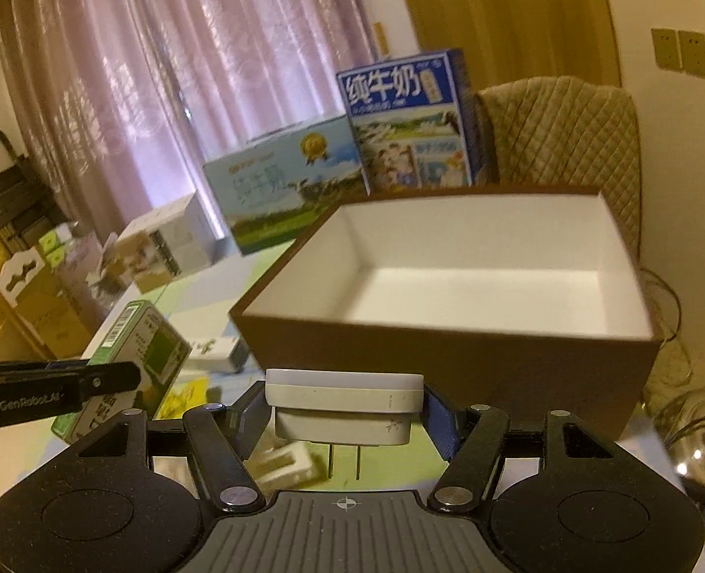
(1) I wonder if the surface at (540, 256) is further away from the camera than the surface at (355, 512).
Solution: Yes.
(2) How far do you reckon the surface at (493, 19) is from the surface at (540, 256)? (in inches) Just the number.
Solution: 21.2
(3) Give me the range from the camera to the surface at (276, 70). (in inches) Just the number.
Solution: 52.8
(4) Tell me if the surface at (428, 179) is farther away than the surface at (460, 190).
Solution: Yes.
